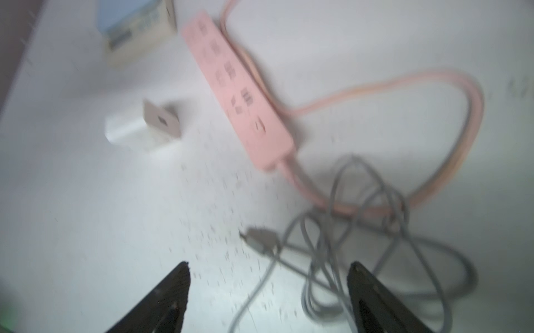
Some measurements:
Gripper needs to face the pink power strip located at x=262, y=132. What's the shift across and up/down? Left by 0.7 centimetres, then up by 3.1 centimetres
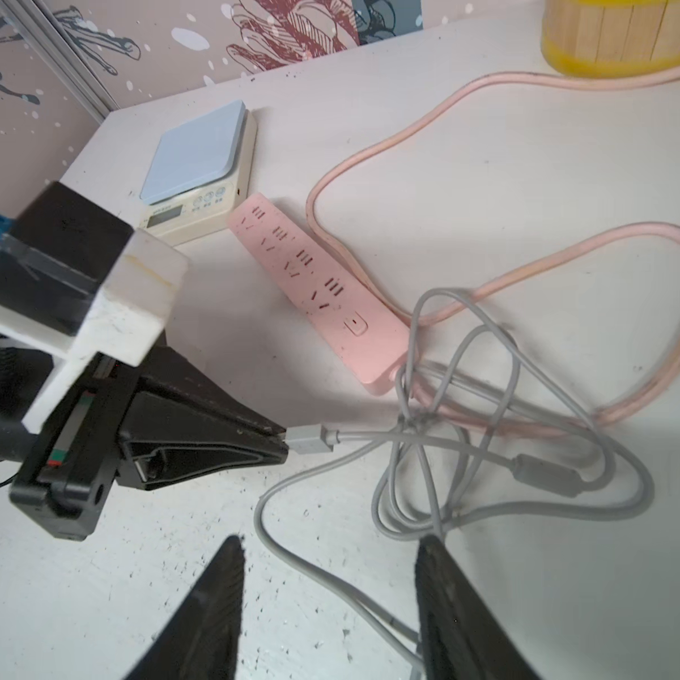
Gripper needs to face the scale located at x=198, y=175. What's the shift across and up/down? Left by 14.5 centimetres, then up by 4.8 centimetres
